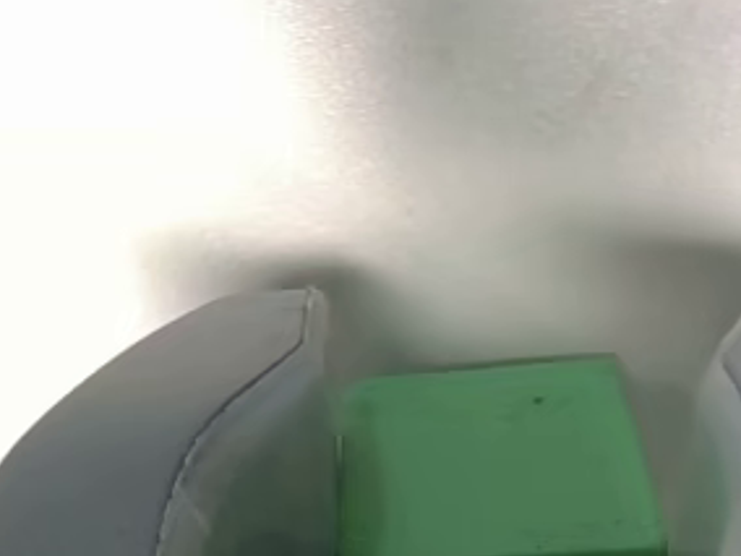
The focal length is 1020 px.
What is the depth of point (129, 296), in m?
0.156
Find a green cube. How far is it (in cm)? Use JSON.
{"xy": [494, 525], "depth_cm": 12.3}
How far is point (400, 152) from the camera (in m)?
0.141
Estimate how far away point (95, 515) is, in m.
0.087
